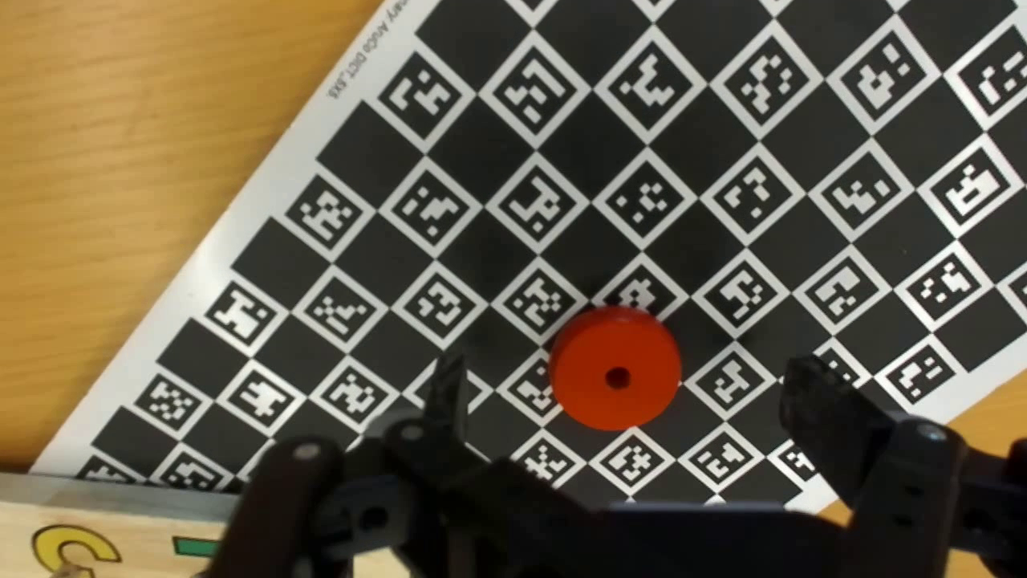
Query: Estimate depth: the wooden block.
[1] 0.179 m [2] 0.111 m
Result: 1
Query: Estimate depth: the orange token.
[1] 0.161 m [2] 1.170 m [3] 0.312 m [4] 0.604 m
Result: 1
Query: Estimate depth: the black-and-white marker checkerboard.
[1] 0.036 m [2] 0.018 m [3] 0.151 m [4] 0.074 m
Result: 3
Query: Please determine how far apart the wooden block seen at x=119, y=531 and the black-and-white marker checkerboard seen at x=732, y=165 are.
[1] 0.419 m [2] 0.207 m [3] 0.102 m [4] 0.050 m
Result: 2
